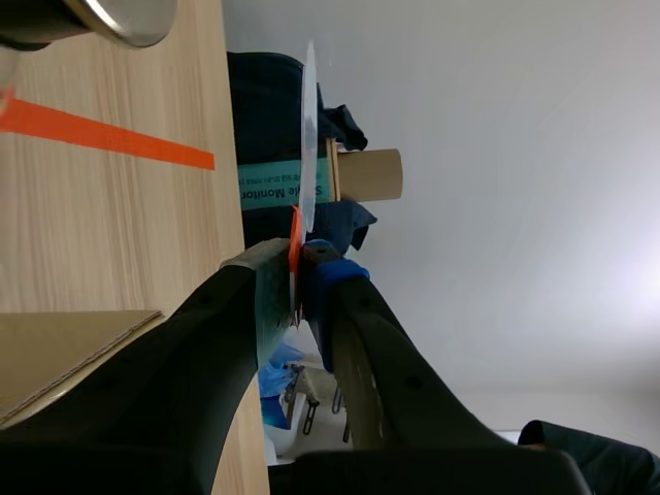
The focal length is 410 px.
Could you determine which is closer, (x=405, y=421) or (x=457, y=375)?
(x=405, y=421)

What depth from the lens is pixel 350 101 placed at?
3.308ft

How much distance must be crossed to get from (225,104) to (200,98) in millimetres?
63

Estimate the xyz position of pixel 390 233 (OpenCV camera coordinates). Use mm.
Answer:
(180, -39, 1355)

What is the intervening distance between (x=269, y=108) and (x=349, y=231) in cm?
20.9

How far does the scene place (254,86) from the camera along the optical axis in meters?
0.570

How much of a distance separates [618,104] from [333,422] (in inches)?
87.09

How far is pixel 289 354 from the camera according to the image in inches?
80.29

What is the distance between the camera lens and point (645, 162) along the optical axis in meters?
1.032

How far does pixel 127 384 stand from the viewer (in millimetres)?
62

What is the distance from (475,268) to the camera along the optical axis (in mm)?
1446

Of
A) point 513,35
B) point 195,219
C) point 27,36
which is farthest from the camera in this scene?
point 513,35

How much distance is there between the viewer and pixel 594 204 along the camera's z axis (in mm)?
1157

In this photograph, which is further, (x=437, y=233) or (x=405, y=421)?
(x=437, y=233)

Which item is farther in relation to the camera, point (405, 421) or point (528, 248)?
point (528, 248)

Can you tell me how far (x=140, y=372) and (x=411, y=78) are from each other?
99.8cm

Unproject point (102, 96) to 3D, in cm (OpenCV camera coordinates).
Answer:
(-17.2, -11.0, 29.4)

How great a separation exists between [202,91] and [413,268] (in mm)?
1160

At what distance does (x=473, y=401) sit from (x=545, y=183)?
5.280 feet

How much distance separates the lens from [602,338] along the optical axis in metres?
1.707

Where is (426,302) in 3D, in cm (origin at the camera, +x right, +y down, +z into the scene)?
(36.8, 23.5, 165.3)

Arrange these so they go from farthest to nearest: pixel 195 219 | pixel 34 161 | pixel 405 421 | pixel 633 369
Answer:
1. pixel 633 369
2. pixel 195 219
3. pixel 34 161
4. pixel 405 421

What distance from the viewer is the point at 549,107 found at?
960mm
